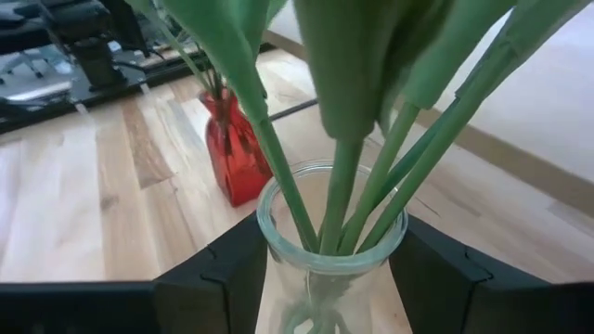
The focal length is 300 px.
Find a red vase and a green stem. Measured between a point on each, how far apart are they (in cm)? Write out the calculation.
Red vase: pixel (239, 165), depth ≈ 29.0 cm
Green stem: pixel (366, 203), depth ≈ 8.6 cm
Offset across the image ≈ 7.6 cm
Depth offset = 29.0 - 8.6 = 20.4 cm
Straight-line distance = √(offset across the image² + depth offset²) = √(7.6² + 20.4²) = 21.8 cm
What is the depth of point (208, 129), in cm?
28.6
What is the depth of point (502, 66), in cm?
6.0
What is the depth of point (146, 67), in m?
0.58
